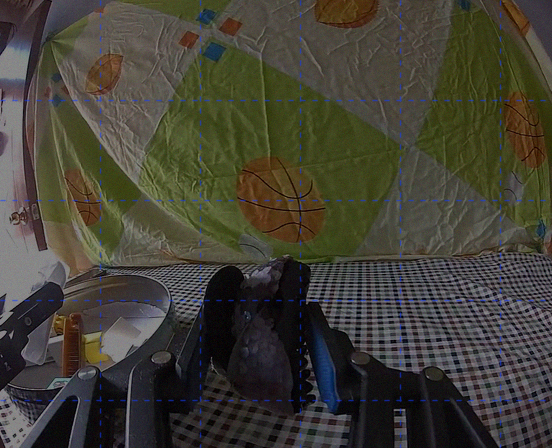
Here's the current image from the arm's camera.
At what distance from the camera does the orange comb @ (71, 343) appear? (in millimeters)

190

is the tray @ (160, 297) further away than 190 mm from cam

Yes

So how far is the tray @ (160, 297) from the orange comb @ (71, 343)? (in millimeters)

142

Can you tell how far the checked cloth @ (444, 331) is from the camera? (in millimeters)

231

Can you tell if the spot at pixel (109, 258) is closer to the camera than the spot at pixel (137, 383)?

No

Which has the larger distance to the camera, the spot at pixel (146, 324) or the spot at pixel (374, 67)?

spot at pixel (374, 67)

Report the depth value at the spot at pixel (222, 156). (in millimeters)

448

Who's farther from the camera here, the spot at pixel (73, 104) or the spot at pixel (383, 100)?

spot at pixel (73, 104)

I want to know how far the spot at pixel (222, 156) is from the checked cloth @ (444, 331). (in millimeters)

438

